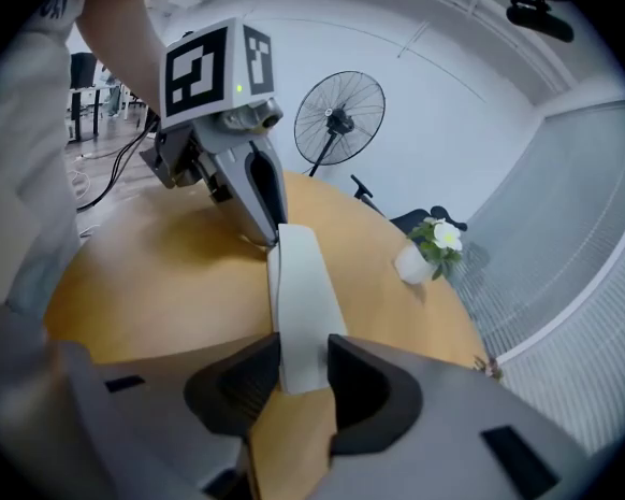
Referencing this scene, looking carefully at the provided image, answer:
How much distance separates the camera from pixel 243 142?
0.121 metres

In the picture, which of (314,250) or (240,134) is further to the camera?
(314,250)

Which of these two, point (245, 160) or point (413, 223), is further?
point (413, 223)

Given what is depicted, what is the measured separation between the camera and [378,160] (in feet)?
4.403

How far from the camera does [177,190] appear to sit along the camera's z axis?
0.576 ft

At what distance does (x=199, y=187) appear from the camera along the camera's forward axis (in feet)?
0.664

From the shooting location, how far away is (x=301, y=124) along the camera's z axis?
109.5cm

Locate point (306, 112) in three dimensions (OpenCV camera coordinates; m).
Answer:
(-0.039, -1.077, 1.045)

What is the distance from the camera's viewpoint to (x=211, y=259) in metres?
0.142

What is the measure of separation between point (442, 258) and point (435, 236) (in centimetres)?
4.8

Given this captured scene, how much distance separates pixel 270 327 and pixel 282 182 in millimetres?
159

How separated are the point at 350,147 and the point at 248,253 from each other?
1351 mm

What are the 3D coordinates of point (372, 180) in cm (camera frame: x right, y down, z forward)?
(57.0, -66.7, 143.2)

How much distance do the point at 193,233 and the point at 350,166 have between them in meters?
1.634

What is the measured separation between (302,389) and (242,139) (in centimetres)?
20.6

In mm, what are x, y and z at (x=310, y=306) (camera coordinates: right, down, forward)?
(-1, 51, 140)

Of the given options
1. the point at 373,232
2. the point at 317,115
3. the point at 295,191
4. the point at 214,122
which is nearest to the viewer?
the point at 214,122

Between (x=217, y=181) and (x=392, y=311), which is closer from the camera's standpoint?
(x=217, y=181)

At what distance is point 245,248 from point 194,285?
0.227 ft

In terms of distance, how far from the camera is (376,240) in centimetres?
41.1

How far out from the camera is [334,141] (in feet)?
3.860

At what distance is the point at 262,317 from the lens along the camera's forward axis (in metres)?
0.130

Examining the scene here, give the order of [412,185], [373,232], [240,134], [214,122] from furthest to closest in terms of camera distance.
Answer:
[412,185]
[373,232]
[240,134]
[214,122]
